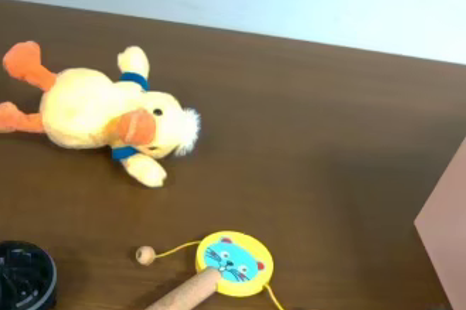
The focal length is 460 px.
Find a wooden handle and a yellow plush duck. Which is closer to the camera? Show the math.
Wooden handle: at (167, 309), depth ~ 25.1 cm
Yellow plush duck: at (99, 113), depth ~ 33.7 cm
Comparison: 25.1 < 33.7
Closer to the camera: wooden handle
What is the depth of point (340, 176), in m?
0.39
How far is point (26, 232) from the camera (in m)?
0.30
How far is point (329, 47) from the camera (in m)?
0.60
